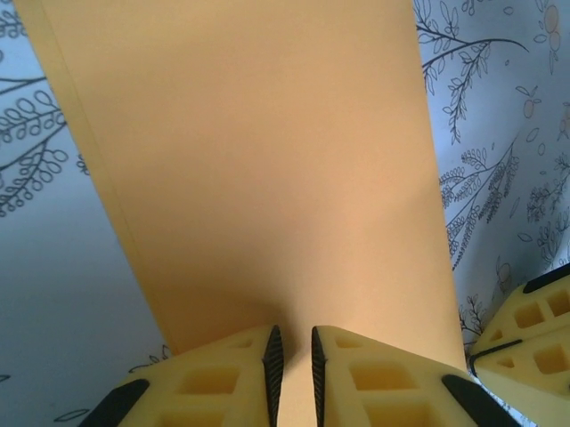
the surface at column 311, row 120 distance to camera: 9 centimeters.
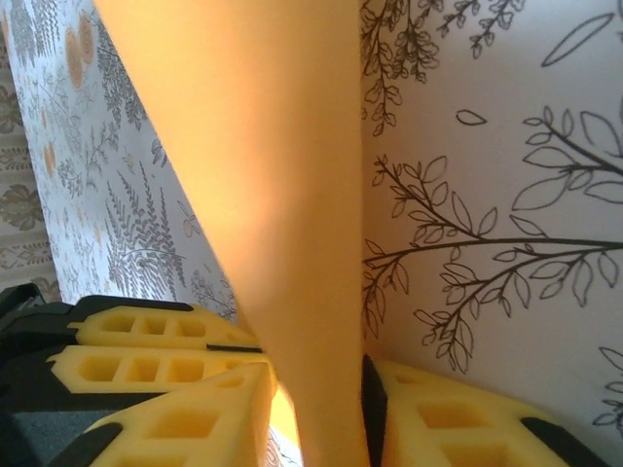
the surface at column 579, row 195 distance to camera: 6 centimeters.
